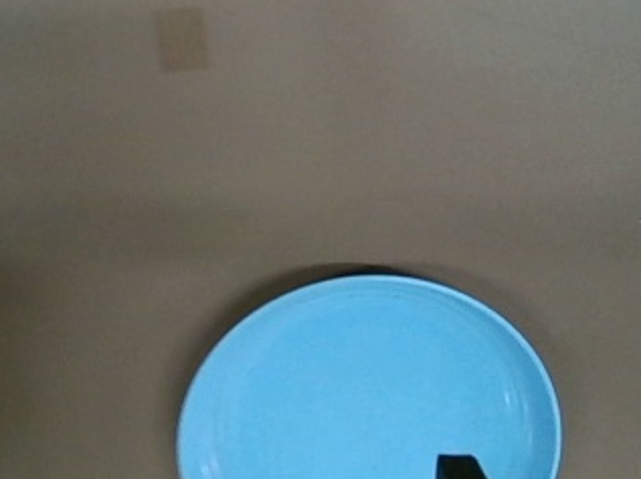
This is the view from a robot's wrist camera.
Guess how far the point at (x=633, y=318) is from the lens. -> Around 42.9 cm.
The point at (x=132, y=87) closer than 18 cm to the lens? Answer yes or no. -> No
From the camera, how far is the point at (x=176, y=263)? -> Estimated at 40.3 cm.
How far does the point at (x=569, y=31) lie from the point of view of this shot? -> Its depth is about 37.6 cm.
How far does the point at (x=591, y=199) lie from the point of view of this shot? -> Approximately 40.5 cm.
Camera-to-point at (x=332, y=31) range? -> Roughly 36.8 cm.
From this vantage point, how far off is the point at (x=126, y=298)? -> Looks like 40.8 cm.
